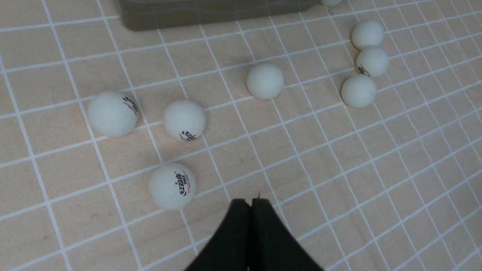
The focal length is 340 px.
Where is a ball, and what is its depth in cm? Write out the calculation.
Position in the image: (113, 107)
Endpoints: (87, 114), (137, 114)
Apparent size = 137 - 87 = 50 px
Real size ≈ 4.0 cm
Depth = focal length · real size / apparent size = 340 · 4.0 / 50 = 27.2 cm
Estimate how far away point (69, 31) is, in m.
0.326
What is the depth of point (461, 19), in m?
0.612
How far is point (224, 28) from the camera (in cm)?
39.8
